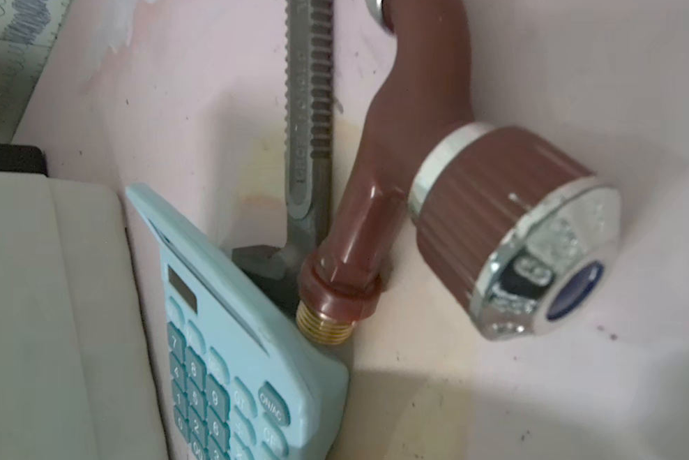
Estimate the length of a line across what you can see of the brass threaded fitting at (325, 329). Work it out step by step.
Physical size ≈ 1.8 cm
Endpoints: (296, 316), (347, 339)
Size in the image = sqrt((347 - 296)^2 + (339 - 316)^2) = 56 px
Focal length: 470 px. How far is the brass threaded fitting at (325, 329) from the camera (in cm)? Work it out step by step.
Depth = focal length * physical size / size in the image = 470 * 1.8 / 56 = 15.1 cm
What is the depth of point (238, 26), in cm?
21.0
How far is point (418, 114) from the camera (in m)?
0.111
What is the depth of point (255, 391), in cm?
17.9
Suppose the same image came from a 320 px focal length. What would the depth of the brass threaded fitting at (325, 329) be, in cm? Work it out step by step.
Depth = focal length * physical size / size in the image = 320 * 1.8 / 56 = 10.3 cm
